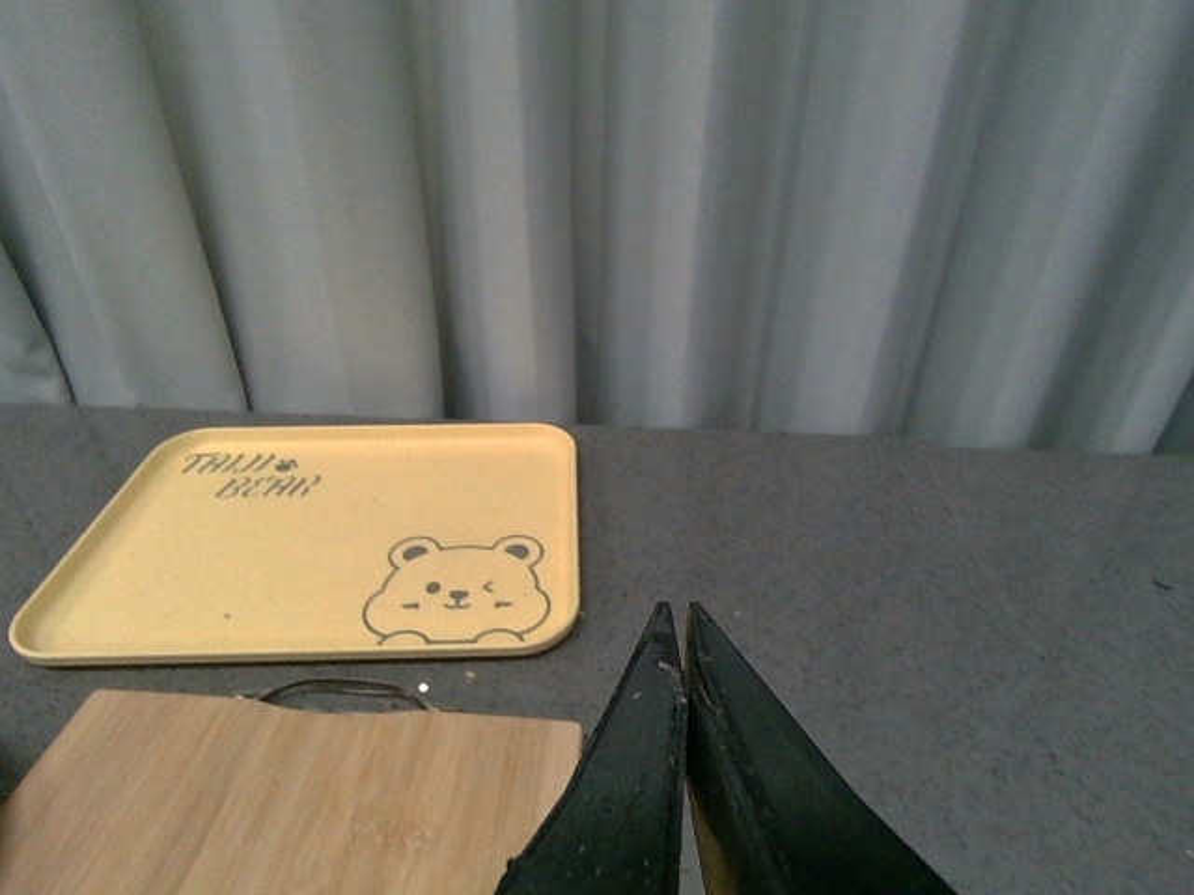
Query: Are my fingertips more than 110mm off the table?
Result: Yes.
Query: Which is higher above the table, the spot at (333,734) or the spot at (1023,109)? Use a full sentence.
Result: Of the spot at (333,734) and the spot at (1023,109), the spot at (1023,109) is higher.
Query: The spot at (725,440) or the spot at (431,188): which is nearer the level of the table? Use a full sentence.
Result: The one that's lower is the spot at (725,440).
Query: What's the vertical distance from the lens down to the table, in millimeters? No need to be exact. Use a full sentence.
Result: The lens's height over the table is 304mm.
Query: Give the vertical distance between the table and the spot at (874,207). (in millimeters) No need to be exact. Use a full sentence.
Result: The spot at (874,207) is 182mm above the table.
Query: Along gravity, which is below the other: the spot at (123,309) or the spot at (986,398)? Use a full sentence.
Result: Of the spot at (123,309) and the spot at (986,398), the spot at (986,398) is lower.
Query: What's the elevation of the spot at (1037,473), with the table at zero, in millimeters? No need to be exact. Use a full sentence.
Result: Measured up from the table, the spot at (1037,473) is at 0mm.
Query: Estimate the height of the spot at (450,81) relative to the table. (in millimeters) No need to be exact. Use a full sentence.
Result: Measured up from the table, the spot at (450,81) is at 258mm.
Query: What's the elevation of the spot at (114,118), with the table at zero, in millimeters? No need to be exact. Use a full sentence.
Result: The spot at (114,118) is 238mm above the table.
